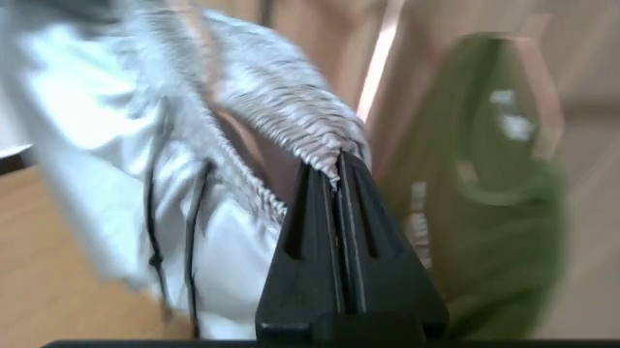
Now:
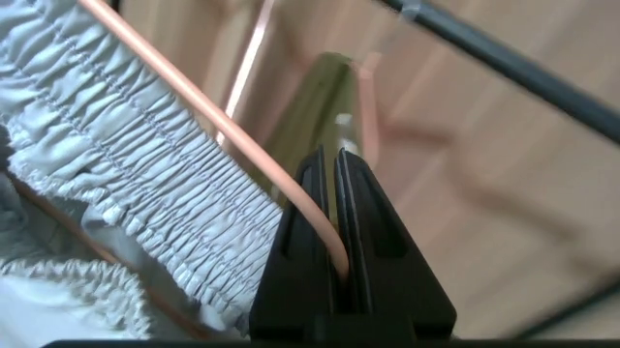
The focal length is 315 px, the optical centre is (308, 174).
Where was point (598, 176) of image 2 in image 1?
out of view
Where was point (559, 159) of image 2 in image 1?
out of view
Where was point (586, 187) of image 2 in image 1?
out of view
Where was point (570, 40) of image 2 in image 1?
out of view
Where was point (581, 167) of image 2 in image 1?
out of view
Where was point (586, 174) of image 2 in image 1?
out of view
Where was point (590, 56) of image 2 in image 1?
out of view
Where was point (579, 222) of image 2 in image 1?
out of view
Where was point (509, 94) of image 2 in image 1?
out of view
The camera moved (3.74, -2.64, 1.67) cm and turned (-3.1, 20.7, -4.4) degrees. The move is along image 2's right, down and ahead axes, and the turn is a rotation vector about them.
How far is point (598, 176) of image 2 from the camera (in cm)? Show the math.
In image 1: out of view, so can't triangulate
Depth by eye ≈ 37.4 cm
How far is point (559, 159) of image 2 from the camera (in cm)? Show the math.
In image 1: out of view, so can't triangulate
Depth by eye ≈ 38.3 cm
